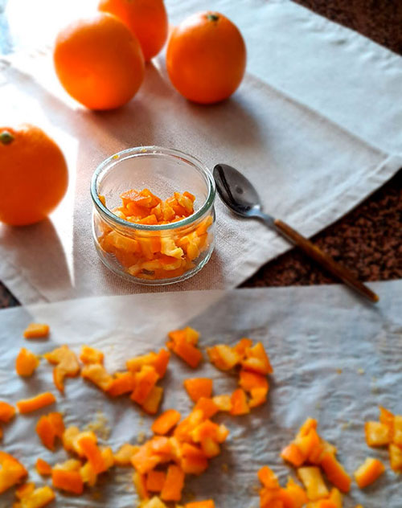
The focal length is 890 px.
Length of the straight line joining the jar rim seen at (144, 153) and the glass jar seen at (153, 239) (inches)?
2.0 in.
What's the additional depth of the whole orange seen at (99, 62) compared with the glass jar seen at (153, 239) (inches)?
13.3 in.
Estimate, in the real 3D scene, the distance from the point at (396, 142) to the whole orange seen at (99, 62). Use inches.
13.0 in.
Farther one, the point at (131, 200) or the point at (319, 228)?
The point at (319, 228).
